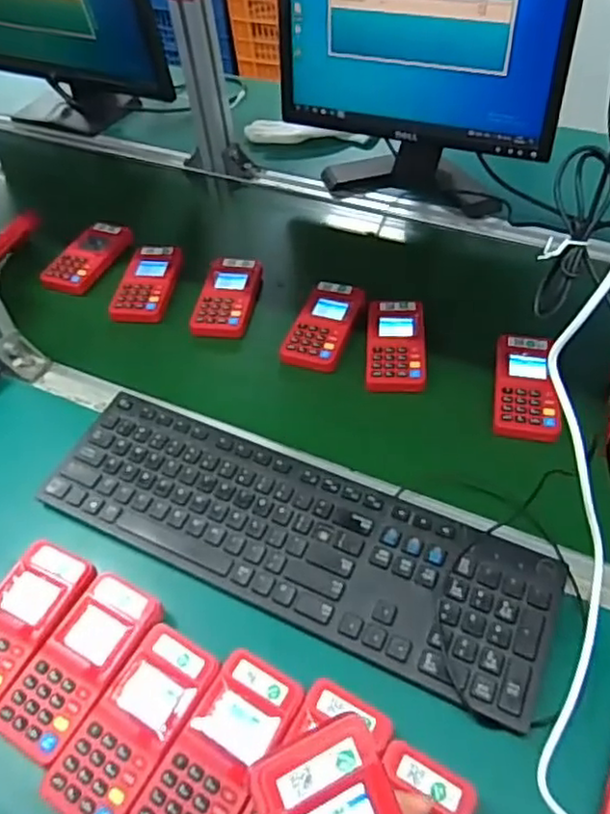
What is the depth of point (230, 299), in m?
0.77
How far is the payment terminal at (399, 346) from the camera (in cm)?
71.5
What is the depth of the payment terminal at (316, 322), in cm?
72.8
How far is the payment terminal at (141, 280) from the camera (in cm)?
81.9
